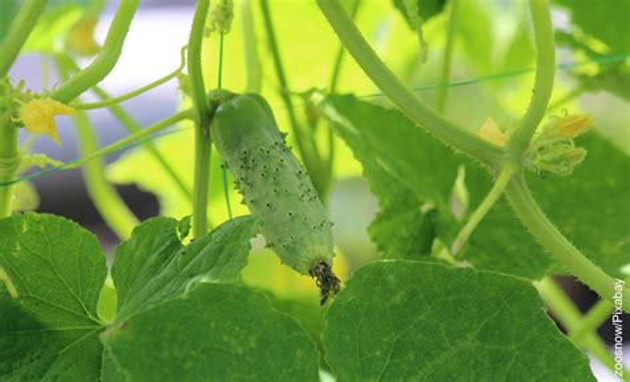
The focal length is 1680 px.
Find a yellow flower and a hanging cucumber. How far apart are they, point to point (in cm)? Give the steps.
Yellow flower: pixel (43, 116), depth ≈ 73.1 cm
Hanging cucumber: pixel (274, 185), depth ≈ 75.3 cm
Gap in the image plane ≈ 10.5 cm
Depth gap = 75.3 - 73.1 = 2.2 cm
Straight-line distance = sqrt(gap in the image plane^2 + depth gap^2) = sqrt(10.5^2 + 2.2^2) = 10.7 cm
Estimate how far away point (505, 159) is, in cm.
74.3
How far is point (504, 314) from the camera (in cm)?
71.3
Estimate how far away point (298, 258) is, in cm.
72.0
